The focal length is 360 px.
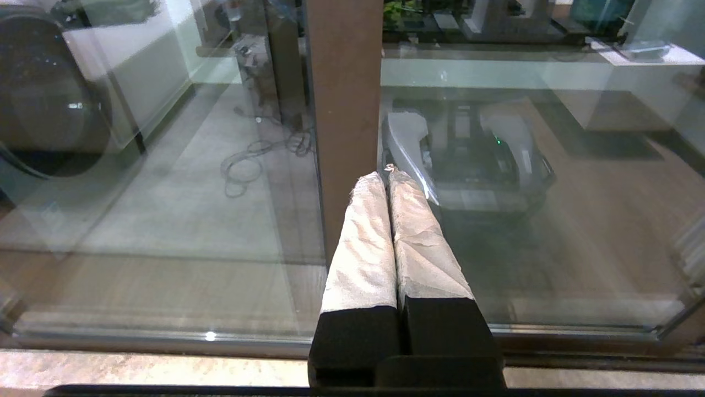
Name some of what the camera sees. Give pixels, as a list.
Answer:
- brown upright stile (341,110)

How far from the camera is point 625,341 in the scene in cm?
74.5

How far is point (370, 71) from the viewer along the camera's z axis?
11.27 inches

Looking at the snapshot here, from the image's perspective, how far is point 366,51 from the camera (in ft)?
0.903
